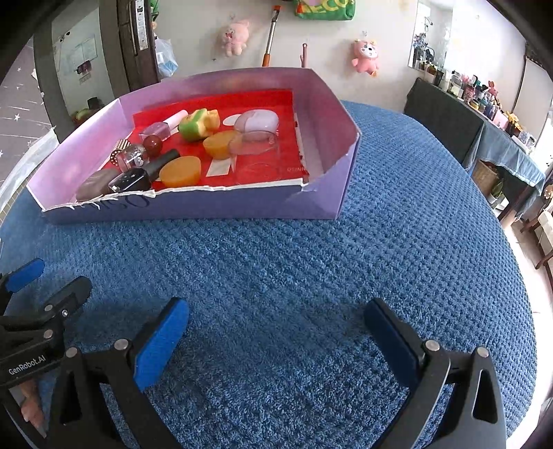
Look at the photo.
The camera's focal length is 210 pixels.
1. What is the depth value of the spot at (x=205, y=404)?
It's roughly 7.8 cm from the lens.
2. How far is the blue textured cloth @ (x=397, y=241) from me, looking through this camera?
That's 13.6 cm.
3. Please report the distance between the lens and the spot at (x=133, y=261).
Maybe 12.5 cm.
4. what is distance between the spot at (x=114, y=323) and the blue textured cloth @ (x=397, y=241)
Somewhere around 20.2 cm.
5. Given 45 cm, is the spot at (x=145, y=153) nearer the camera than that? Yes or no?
yes
